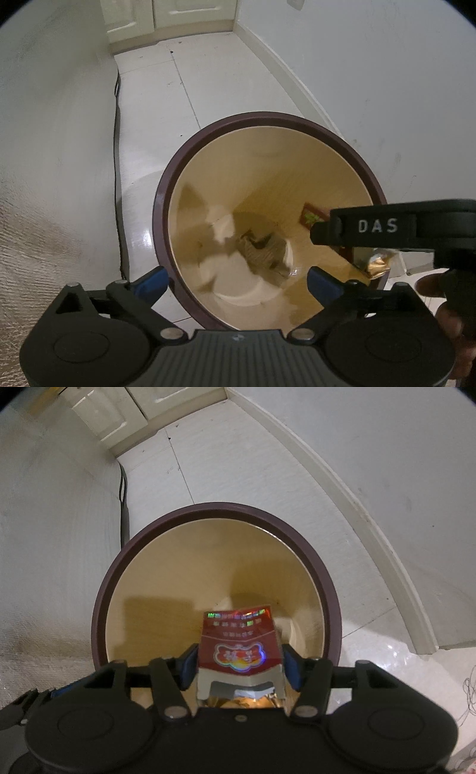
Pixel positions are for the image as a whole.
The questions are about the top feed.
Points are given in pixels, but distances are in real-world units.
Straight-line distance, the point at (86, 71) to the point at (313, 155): 0.45 m.
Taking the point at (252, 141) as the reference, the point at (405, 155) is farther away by 0.08 m.
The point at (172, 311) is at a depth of 0.38 m.
